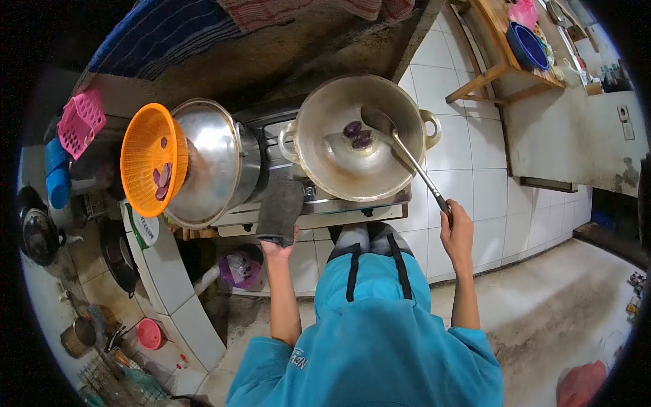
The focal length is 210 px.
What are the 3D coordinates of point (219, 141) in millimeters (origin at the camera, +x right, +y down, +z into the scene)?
(-250, -138, 380)

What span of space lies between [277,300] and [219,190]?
286 millimetres

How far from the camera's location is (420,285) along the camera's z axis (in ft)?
1.55

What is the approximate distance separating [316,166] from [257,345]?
445 mm

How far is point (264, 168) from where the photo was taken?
0.60 m

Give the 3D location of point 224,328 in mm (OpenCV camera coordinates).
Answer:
(-685, 746, 974)

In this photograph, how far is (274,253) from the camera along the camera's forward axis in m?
0.48

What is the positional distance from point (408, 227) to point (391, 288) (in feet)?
3.21

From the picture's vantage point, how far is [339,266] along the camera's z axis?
0.58 m

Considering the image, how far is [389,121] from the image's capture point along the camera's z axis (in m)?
0.48

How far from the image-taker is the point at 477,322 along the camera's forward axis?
32.1 centimetres

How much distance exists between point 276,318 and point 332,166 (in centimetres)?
40.7

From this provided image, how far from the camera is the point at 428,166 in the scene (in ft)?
4.20

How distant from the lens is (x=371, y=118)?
1.659 ft

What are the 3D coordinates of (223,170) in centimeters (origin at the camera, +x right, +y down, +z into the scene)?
(-24.5, -7.8, 39.7)

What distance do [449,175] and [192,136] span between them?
4.749 ft

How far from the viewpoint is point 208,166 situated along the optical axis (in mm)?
380
